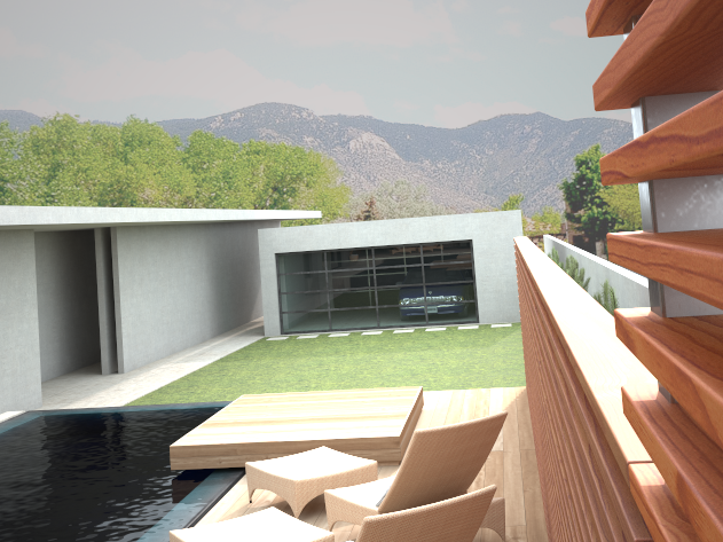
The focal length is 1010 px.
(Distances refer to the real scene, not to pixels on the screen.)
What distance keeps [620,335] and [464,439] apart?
5.21 metres

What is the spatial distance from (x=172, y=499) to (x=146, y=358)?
564 inches

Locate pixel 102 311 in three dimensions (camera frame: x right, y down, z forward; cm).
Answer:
(-530, 80, 2090)

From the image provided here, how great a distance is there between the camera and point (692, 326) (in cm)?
96

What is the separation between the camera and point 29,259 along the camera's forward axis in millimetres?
16897

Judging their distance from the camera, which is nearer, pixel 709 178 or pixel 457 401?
pixel 709 178

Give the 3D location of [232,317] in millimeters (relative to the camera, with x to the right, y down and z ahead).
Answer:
(-3692, 1309, 29191)

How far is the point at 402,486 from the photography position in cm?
625

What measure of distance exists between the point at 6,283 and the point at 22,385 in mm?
1697

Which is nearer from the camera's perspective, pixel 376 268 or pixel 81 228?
pixel 81 228

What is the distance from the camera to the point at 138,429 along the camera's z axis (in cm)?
1126

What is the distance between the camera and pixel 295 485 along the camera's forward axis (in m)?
7.27

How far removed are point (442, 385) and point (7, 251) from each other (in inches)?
286

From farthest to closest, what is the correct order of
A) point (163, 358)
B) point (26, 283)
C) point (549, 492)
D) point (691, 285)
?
point (163, 358) → point (26, 283) → point (549, 492) → point (691, 285)

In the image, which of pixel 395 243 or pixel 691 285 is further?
pixel 395 243

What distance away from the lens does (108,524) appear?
25.0ft

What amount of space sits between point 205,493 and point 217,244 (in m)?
20.1

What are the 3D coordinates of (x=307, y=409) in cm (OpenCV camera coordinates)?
(-54, 135, 1026)

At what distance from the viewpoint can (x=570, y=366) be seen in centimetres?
247

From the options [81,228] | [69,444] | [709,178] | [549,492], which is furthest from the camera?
[81,228]

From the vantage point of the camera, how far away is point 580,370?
73.2 inches

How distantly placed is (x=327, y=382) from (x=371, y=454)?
9.09 meters

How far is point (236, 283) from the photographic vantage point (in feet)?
98.0
